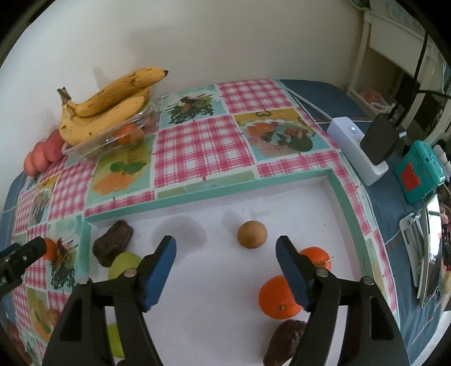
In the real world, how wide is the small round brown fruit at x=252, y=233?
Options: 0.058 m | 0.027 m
0.027 m
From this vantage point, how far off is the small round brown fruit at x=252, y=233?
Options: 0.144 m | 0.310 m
0.144 m
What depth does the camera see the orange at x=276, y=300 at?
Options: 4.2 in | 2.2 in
4.2 in
